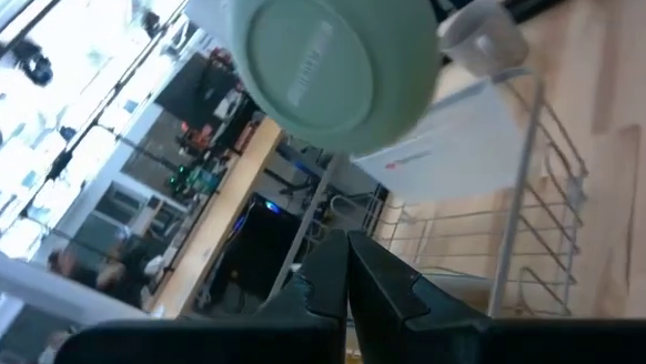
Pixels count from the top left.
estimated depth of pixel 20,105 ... 3.5 m
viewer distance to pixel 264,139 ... 2.3 m
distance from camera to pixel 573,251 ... 0.3 m
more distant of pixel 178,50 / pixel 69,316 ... pixel 178,50
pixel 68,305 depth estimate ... 1.6 m
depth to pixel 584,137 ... 0.4 m
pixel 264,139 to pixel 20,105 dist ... 2.9 m
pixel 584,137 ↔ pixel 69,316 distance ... 2.1 m
